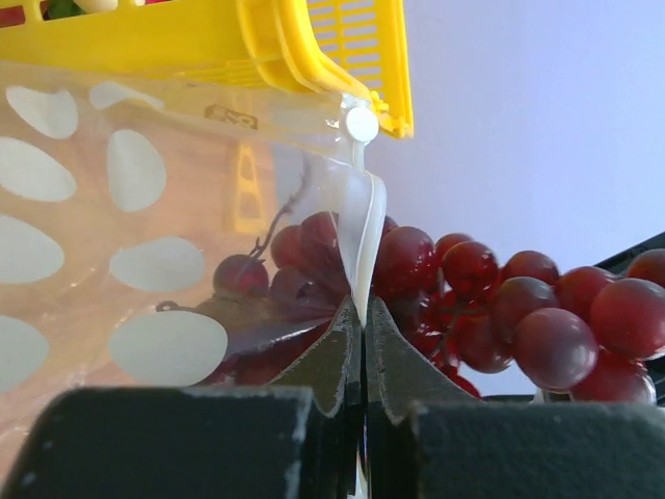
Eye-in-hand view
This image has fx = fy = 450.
Q: What's the depth of the spot at x=483, y=149 in this frame? No need to be exact.
A: 73 centimeters.
Q: what is distance of the spot at x=387, y=166 to the camera
No need to be exact.
A: 77 centimeters.
Q: How far is the spot at x=424, y=100 from where the picture was taken? No need to be exact.
A: 74 centimeters.
Q: Looking at this photo, what's the depth of the spot at x=597, y=125? No need to be exact.
A: 68 centimeters.
